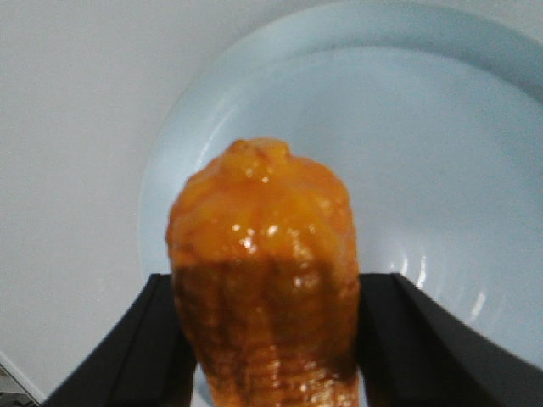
Quick one: depth of the spot at 481,238? I need it in mm. Just the number. 144
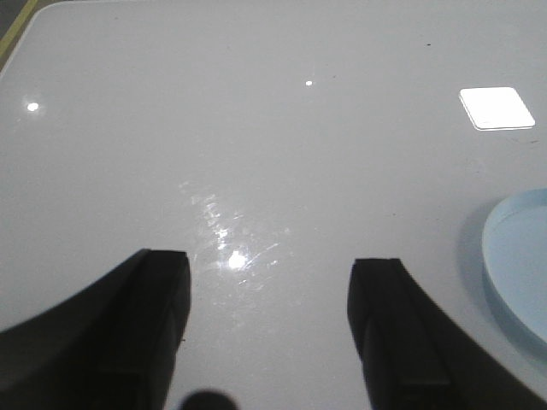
Quick one: depth of the spot at 55,161? I need it in mm. Just the number. 491
